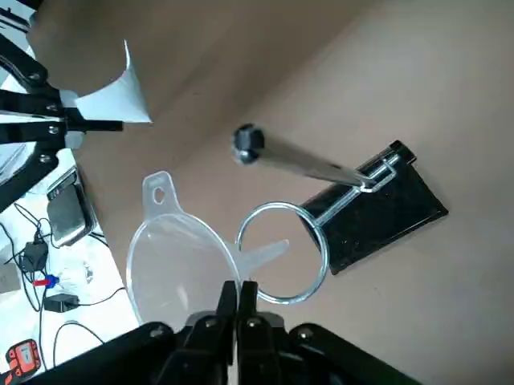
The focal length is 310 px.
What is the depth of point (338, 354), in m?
0.09
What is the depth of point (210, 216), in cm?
67.1
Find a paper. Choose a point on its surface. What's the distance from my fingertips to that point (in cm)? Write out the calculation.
Where the fingertips would meet: at (241, 297), depth: about 15.6 cm
Paper: at (118, 102), depth: about 32.2 cm
Forward = object depth - fingertip depth = 32.2 - 15.6 = 16.6 cm
Right of the fingertips: about -13.7 cm
Down from the fingertips: about -14.9 cm
Straight-line distance = sqrt(forward^2 + right^2 + down^2) = sqrt(16.6^2 + (-13.7)^2 + (-14.9)^2) = 26.2 cm
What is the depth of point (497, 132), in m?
0.45
